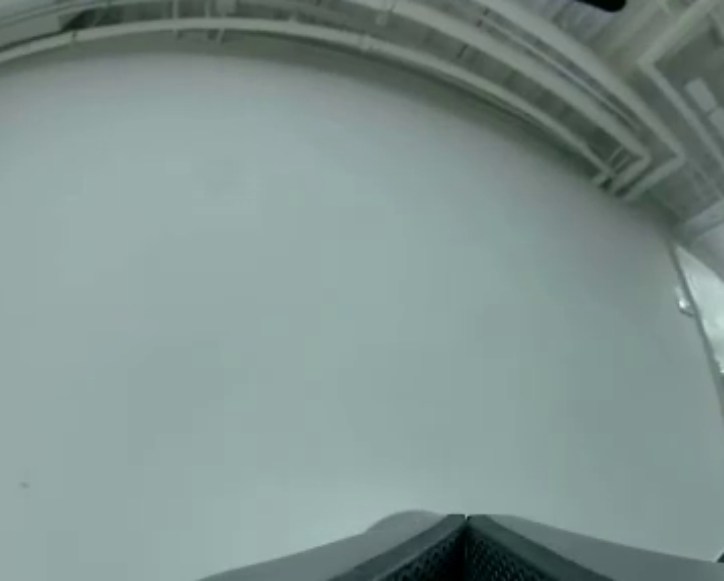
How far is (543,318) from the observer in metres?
0.822

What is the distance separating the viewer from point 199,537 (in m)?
0.413

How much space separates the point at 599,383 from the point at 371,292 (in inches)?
30.70

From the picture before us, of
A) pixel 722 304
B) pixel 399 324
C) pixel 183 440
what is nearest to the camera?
pixel 183 440

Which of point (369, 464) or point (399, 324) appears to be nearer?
point (369, 464)

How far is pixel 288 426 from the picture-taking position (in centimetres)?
54.1

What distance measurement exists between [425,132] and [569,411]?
112.9cm

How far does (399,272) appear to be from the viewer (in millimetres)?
779

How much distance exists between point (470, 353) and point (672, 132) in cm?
182.0

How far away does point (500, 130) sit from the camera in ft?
4.575

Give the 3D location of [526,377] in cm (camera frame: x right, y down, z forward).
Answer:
(42.9, 21.9, 69.7)

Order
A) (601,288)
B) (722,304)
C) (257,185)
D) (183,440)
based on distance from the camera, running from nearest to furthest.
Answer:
(183,440) → (257,185) → (601,288) → (722,304)

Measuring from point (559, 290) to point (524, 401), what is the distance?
0.471m

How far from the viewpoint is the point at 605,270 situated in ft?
3.516

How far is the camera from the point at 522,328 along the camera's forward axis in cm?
78.0

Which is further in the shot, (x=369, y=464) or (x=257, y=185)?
(x=257, y=185)

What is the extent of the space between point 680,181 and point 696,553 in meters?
2.441

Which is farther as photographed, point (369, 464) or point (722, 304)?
point (722, 304)

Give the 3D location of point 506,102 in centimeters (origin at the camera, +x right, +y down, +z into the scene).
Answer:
(59.9, -91.2, 126.9)

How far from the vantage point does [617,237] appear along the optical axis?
4.152ft

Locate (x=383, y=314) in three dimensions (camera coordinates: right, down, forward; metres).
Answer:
(0.047, 0.054, 0.705)

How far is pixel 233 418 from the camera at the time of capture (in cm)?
53.4

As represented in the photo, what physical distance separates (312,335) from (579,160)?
1.853 metres
